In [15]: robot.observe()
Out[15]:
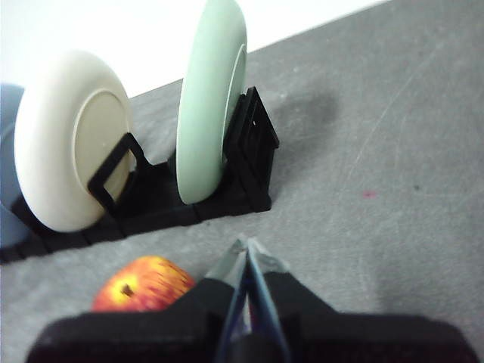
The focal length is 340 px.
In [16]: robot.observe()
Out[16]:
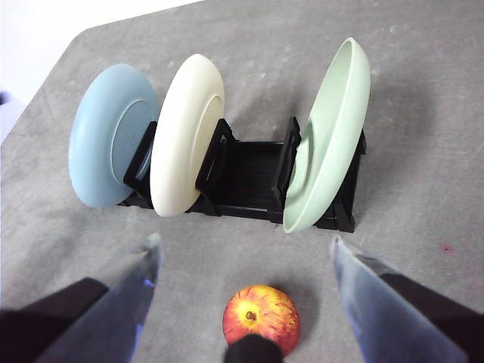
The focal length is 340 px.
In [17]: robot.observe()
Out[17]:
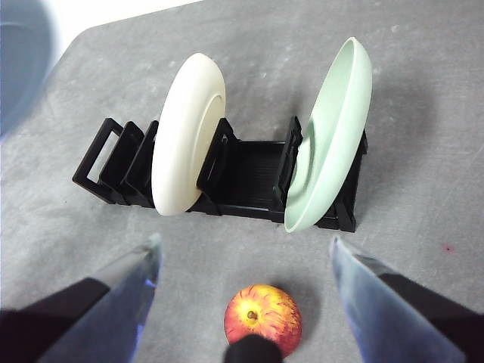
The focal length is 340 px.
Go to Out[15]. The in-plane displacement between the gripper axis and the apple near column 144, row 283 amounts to seven centimetres to the left and eight centimetres down.
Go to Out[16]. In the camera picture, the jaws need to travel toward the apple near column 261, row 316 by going down.
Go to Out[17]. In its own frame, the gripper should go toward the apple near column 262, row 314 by one centimetre to the right and sixteen centimetres down.
